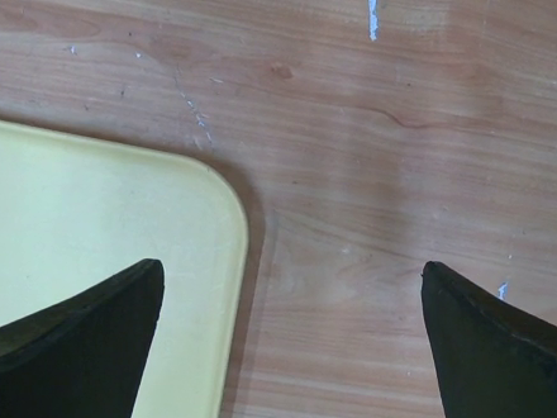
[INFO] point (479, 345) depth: 97 millimetres
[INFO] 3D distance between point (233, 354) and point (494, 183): 146 millimetres
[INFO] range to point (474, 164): 215 millimetres
